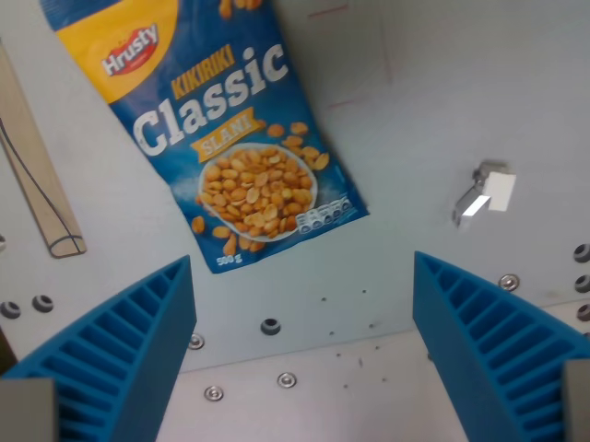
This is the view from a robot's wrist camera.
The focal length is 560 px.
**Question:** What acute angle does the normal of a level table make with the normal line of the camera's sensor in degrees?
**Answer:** 23

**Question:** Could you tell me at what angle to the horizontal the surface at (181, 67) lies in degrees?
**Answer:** 5

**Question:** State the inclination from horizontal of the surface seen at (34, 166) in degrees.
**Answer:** 1

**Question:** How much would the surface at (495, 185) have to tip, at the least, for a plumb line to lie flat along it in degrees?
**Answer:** 87

